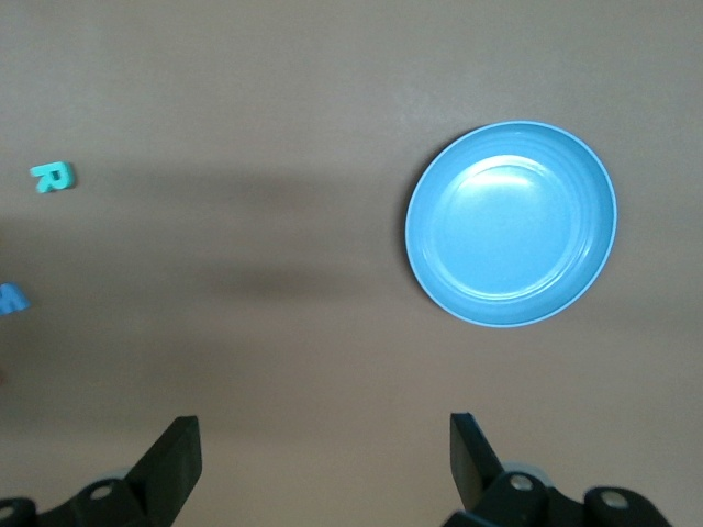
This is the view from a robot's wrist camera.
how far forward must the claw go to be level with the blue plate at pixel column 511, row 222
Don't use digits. Twenty-six centimetres
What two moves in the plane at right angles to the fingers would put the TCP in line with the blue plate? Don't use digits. Seventeen centimetres to the right, seven centimetres up
